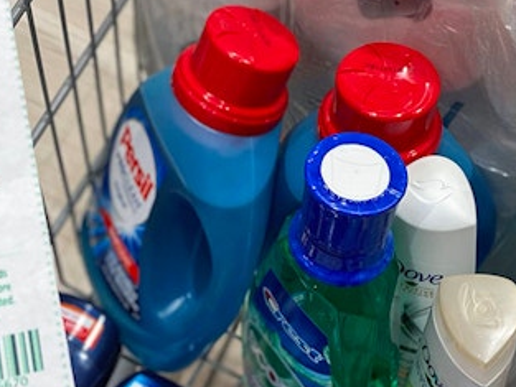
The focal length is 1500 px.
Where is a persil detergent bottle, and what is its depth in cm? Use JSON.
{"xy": [192, 188], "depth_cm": 91.0}
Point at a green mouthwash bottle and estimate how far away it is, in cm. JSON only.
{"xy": [328, 308], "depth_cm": 85.6}
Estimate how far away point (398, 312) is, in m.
0.88
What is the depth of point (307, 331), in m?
0.87
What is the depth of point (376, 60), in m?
0.85
